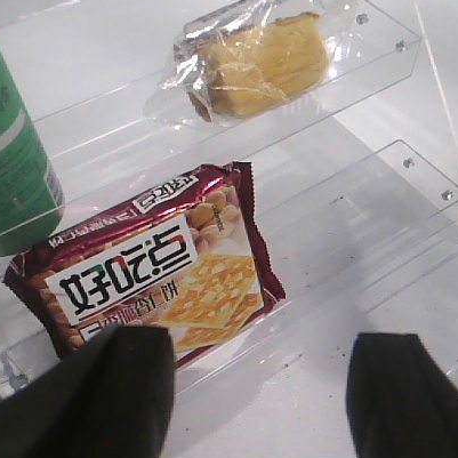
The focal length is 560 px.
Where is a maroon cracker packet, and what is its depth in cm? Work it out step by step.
Location: (174, 258)
Edge pixels: (49, 332), (259, 232)
Apparent span = √((259 - 49)² + (332 - 232)²) = 233 px
Real span ≈ 13.7 cm
Depth = focal length × real span / apparent span = 560 × 13.7 / 233 = 32.9 cm
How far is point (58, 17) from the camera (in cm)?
66.7
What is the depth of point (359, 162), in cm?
51.2
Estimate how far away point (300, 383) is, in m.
0.384
